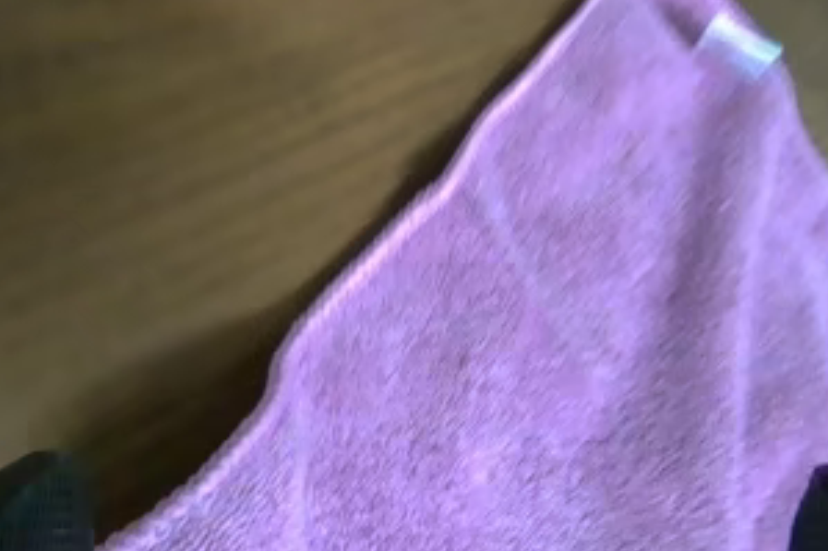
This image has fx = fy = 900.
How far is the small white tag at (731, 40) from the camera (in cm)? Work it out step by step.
Actual size ≈ 2.4 cm
Endpoints: (706, 26), (774, 64)
Size in the image = √((774 - 706)² + (64 - 26)²) = 78 px
Distance = focal length × actual size / size in the image = 900 × 2.4 / 78 = 27.7 cm
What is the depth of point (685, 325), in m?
0.238
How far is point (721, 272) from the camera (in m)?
0.249
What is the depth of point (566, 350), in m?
0.215
